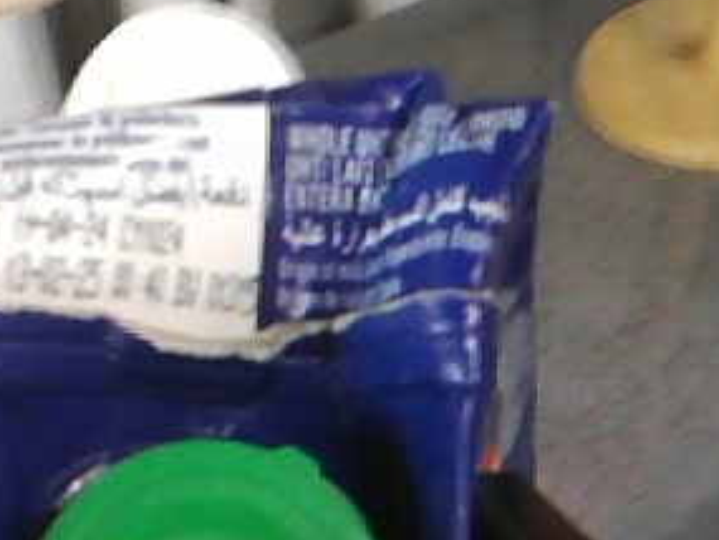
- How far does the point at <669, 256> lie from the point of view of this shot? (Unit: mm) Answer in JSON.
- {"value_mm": 555}
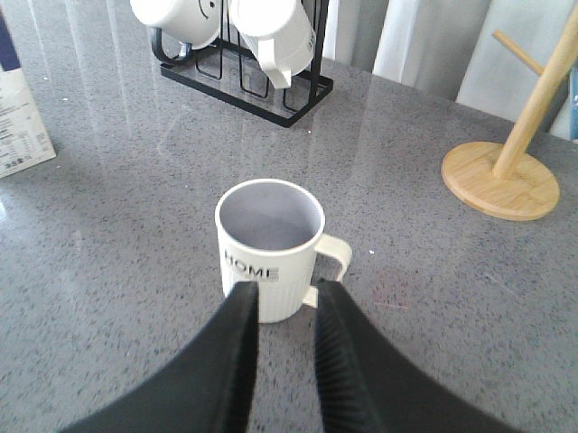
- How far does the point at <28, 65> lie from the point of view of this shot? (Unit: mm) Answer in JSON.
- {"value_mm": 615}
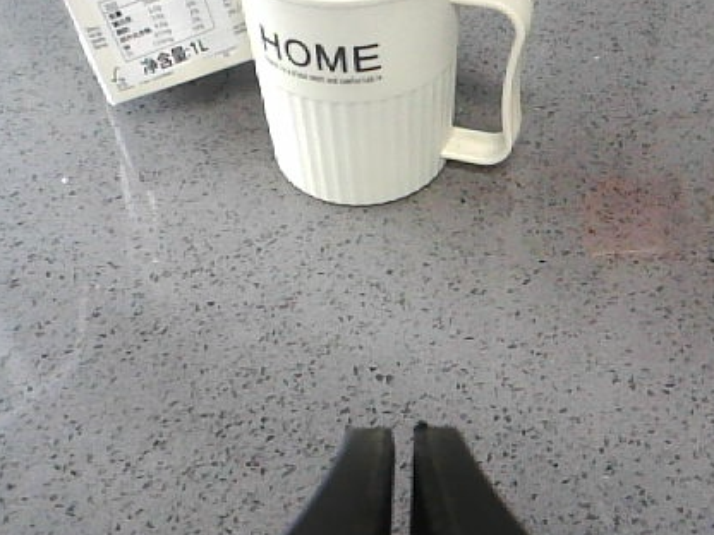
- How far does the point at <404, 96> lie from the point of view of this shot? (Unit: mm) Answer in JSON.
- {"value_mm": 311}
